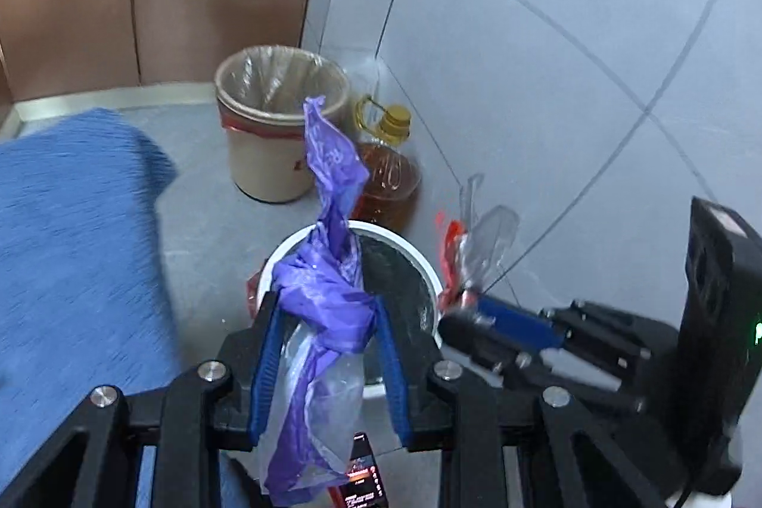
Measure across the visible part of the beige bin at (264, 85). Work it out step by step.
True size ≈ 35.7 cm
Edge pixels: (282, 46), (282, 202)
Size in the image = 202 - 46 = 156 px
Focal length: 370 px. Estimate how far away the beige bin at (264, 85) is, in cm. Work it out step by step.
Depth = focal length * true size / size in the image = 370 * 35.7 / 156 = 84.7 cm
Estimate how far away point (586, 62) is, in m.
0.302
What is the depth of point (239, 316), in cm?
66.5
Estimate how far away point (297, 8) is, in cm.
85.6
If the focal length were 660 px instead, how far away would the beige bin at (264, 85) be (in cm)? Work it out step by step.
Depth = focal length * true size / size in the image = 660 * 35.7 / 156 = 151.0 cm
